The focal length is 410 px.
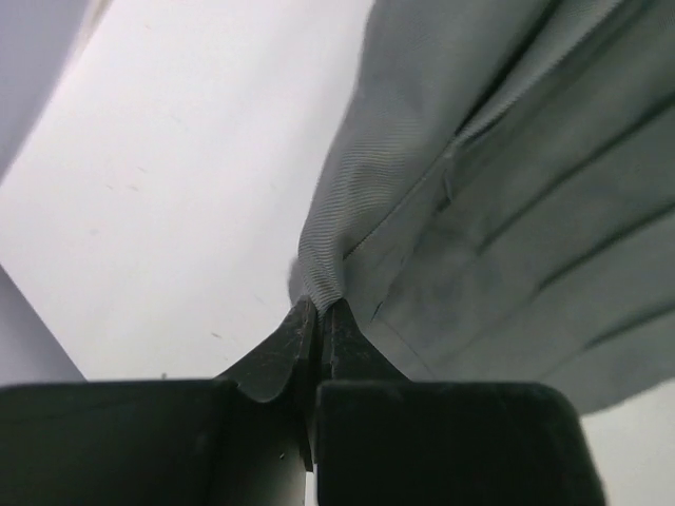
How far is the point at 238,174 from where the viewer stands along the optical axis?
0.319 metres

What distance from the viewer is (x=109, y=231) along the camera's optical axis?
1.202 feet

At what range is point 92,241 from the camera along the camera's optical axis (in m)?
0.374

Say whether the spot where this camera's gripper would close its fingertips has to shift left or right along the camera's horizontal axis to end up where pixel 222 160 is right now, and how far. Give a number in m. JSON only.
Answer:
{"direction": "left", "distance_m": 0.087}

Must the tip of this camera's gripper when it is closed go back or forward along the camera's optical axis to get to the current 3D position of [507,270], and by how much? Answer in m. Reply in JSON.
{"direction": "forward", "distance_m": 0.069}

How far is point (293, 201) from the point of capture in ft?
1.005

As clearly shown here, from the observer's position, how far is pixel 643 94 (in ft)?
0.613

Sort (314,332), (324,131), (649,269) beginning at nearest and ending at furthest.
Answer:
1. (314,332)
2. (649,269)
3. (324,131)

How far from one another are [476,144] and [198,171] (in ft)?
0.721

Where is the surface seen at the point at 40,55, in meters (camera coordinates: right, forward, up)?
(-0.277, 0.377, 0.188)

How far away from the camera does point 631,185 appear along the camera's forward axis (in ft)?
0.635

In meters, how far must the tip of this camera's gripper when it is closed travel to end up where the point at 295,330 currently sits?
0.044

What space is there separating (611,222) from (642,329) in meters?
0.056

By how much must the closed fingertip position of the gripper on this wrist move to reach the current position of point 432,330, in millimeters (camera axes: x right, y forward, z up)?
(59, 86, -25)

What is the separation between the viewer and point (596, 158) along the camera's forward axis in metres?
0.199

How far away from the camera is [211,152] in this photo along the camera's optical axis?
32.5 cm

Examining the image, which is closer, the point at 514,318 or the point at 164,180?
the point at 514,318

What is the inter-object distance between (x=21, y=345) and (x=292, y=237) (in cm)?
32.3

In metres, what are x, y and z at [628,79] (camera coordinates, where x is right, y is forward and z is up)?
(0.132, 0.187, 0.082)

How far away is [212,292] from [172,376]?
0.089 metres

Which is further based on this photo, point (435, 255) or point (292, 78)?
point (292, 78)

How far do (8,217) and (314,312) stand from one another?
1.430 feet

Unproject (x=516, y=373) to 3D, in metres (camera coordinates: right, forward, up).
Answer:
(0.096, 0.224, -0.063)

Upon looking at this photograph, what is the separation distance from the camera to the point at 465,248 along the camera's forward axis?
0.739 feet

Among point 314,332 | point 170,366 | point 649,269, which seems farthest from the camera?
point 170,366

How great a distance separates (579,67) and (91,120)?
0.377 metres

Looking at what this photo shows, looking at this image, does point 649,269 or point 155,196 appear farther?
point 155,196
